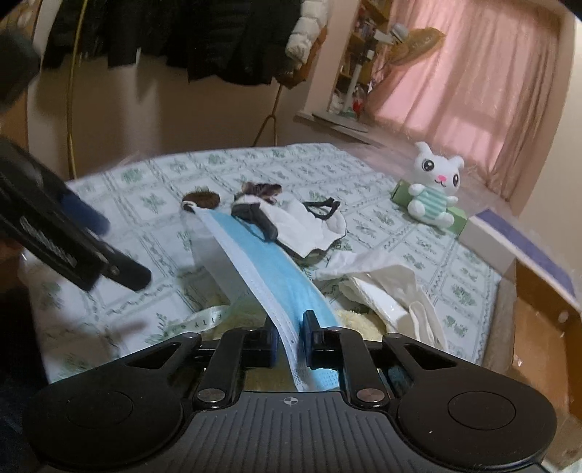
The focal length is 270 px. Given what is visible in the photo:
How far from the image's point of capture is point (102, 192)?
1.069ft

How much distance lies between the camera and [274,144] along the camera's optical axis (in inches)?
69.42

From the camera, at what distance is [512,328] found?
22.3 centimetres

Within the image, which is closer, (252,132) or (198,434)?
(198,434)

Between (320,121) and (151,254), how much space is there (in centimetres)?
157.1

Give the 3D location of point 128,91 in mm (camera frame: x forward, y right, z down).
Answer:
(925, -746, -737)

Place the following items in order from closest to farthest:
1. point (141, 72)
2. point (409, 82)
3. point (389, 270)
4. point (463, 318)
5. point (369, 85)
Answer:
point (389, 270) < point (463, 318) < point (141, 72) < point (409, 82) < point (369, 85)

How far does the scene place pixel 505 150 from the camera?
54.78 inches

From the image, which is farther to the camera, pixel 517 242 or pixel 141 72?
pixel 141 72

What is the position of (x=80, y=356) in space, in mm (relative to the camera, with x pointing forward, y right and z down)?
(158, -167, 83)

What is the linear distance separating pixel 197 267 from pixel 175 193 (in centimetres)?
16.5

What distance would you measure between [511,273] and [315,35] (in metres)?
1.097

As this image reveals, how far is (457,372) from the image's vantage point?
6.3 centimetres

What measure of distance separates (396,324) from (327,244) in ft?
0.481

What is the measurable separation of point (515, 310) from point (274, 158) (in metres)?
0.542

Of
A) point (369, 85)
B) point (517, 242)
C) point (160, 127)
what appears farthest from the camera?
point (369, 85)

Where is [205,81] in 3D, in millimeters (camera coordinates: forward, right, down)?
(1151, -435, -870)

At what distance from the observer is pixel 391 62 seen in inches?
54.54

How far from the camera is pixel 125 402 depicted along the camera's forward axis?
5.0 centimetres

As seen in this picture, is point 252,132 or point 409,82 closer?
point 252,132

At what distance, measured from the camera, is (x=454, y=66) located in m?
1.439

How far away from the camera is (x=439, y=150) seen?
5.807 feet

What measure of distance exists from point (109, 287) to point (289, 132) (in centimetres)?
174.1
